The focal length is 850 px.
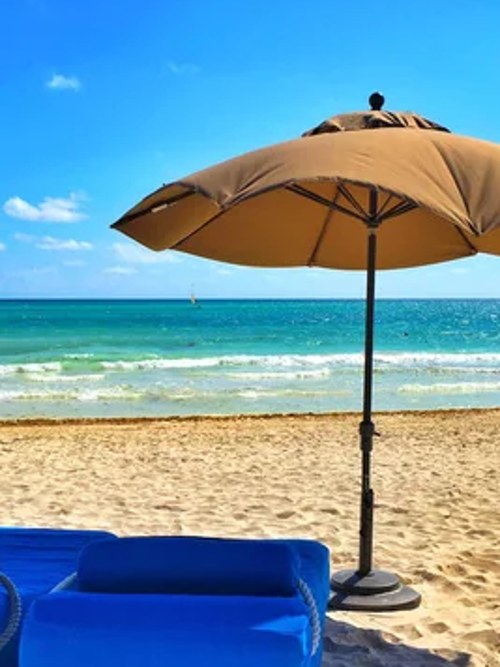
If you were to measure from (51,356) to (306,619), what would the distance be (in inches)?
1269

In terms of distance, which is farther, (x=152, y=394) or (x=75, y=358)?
(x=75, y=358)

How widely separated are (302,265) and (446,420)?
31.5 feet

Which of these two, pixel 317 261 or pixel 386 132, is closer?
pixel 386 132

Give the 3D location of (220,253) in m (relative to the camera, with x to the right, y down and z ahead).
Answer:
(-0.19, -0.51, 5.43)

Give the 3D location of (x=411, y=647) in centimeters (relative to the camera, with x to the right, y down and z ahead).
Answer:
(78, 151, 410)

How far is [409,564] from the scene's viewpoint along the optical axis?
548 centimetres

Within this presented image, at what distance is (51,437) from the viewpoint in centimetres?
1277

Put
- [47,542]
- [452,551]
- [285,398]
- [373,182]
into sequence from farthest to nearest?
[285,398] → [452,551] → [47,542] → [373,182]

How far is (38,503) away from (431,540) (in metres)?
3.51

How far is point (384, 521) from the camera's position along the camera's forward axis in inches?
267

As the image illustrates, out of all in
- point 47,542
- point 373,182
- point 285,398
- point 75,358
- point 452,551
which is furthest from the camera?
point 75,358

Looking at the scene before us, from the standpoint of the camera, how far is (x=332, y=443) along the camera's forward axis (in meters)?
11.5

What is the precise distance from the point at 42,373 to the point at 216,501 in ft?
64.7

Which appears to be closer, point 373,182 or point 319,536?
point 373,182

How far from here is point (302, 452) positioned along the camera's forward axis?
34.8ft

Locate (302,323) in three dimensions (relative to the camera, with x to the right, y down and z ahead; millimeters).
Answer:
(4138, -812, 67478)

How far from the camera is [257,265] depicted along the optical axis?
5722 mm

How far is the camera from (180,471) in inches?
364

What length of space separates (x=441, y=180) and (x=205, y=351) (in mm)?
34704

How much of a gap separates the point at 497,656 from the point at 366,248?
2.76 metres

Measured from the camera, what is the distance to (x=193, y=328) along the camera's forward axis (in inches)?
2265

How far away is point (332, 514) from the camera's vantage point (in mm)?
6889
